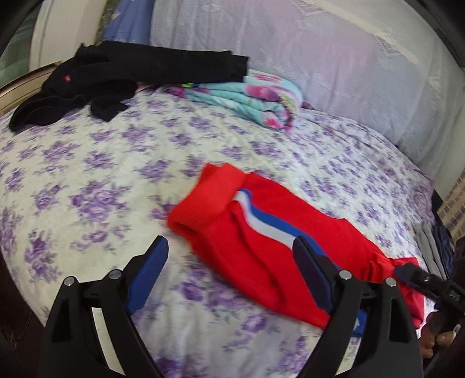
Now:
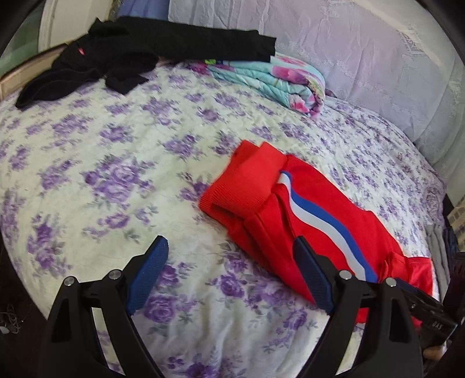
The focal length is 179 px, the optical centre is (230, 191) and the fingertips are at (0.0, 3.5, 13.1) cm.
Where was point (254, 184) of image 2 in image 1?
[207, 202]
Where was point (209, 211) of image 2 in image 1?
[175, 228]
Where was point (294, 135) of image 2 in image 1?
[264, 152]
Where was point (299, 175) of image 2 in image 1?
[261, 191]
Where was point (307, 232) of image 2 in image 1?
[265, 244]
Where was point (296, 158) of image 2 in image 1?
[258, 175]
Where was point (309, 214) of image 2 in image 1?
[270, 227]
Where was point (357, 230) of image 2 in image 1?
[326, 239]
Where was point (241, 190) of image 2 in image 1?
[196, 208]
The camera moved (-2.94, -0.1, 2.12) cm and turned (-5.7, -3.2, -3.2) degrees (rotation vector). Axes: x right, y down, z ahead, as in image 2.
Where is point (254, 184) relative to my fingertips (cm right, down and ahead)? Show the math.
In image 1: (207, 202)
Lens distortion: small
With the camera's turn undone = (207, 202) rotated by (5.7, 3.2, 3.2) degrees = (217, 183)
Shift in x = 217 - 254 = -37 px
Pixels from centre = 217 - 230 = -13 px
Depth = (focal length * move right - pixels from centre * move ahead) / shift = (179 * (-2.94) - (-13) * 2.12) / (-37) = (-526.26 - (-27.56)) / (-37) = -498.7 / (-37) = 13.5 cm
Right of the camera = (x - centre x) * depth / focal length = (254 - 230) * 13.5 / 179 = 1.8 cm
Down from the camera = (y - centre y) * depth / focal length = (184 - 191) * 13.5 / 179 = -0.5 cm
Offset = (right, down, depth) - fingertips = (1.8, -0.5, 13.5) - (0.0, 3.5, 13.1) = (1.8, -4.0, 0.4) cm
Is that point where the fingertips would close? no
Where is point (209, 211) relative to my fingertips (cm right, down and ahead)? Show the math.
In image 1: (175, 228)
Lens distortion: too large to triangulate
Estimated depth: about 14.9 cm
Right of the camera = (x - centre x) * depth / focal length = (209 - 230) * 14.9 / 179 = -1.7 cm
Down from the camera = (y - centre y) * depth / focal length = (211 - 191) * 14.9 / 179 = 1.7 cm
Offset = (right, down, depth) - fingertips = (-1.7, 1.7, 14.9) - (0.0, 3.5, 13.1) = (-1.7, -1.8, 1.8) cm
Is that point where the fingertips would close? no
